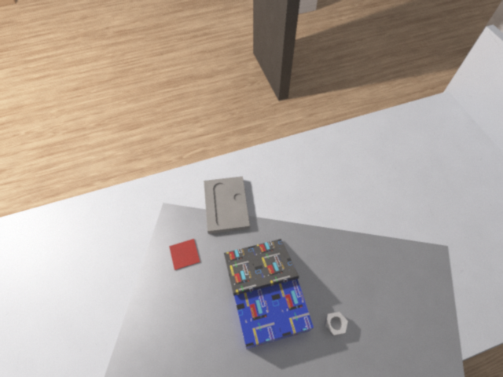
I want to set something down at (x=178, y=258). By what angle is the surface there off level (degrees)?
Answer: around 0°
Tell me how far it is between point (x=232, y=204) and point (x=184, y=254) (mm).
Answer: around 155 millimetres
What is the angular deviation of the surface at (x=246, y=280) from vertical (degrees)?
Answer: around 60°
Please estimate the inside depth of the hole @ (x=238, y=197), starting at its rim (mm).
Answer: around 3 millimetres
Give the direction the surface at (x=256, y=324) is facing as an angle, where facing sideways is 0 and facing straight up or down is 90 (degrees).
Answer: around 90°
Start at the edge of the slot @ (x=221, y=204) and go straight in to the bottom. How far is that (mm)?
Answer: around 4 millimetres
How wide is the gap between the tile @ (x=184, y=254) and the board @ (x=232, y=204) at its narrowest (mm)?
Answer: around 33 millimetres
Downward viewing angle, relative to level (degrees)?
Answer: around 60°
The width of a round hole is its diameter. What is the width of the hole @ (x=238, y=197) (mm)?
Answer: around 21 millimetres
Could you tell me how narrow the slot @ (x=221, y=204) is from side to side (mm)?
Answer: around 31 millimetres
